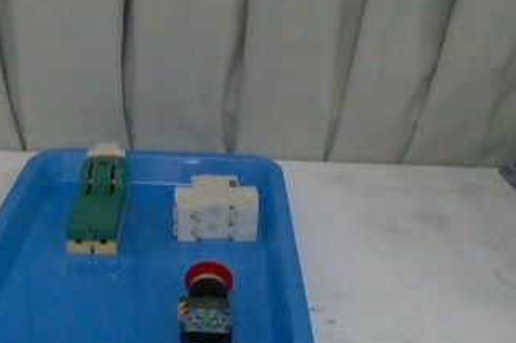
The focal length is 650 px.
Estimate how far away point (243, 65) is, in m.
0.672
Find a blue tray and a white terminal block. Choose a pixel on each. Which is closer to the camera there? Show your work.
Blue tray: at (67, 316), depth ≈ 50.6 cm
White terminal block: at (215, 207), depth ≈ 58.2 cm
Compare the depths: 50.6 < 58.2
Answer: blue tray
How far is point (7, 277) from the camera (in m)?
0.542
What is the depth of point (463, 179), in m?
0.724
